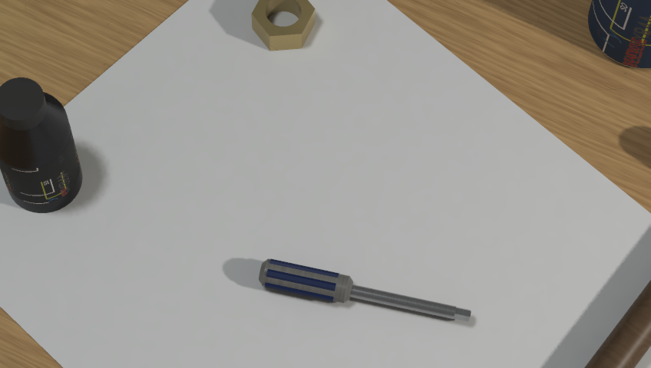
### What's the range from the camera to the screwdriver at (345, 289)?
41.4 inches from the camera.

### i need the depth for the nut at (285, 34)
Around 44.5 inches.

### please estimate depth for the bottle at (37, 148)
It's 40.1 inches away.

